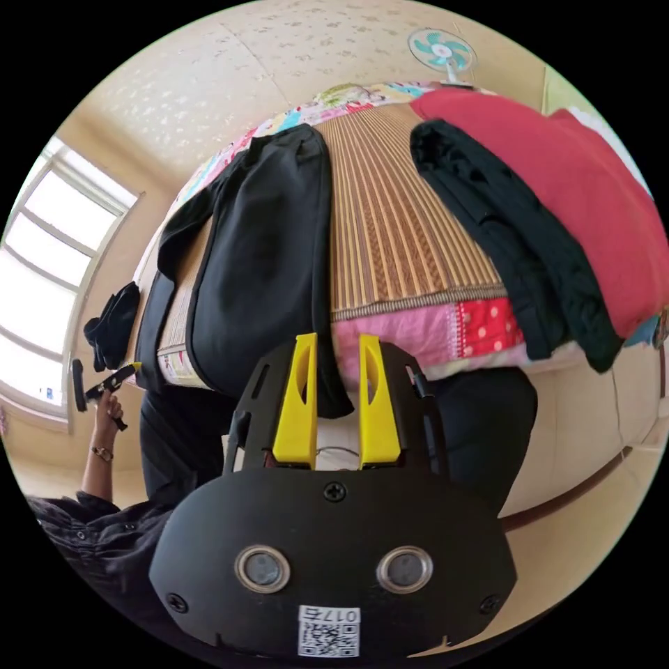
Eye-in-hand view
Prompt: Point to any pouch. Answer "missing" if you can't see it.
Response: missing

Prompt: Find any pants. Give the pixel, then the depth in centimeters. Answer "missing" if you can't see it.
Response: (265,265), 21.2 centimetres

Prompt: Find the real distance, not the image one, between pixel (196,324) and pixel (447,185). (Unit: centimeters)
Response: 35.9 centimetres

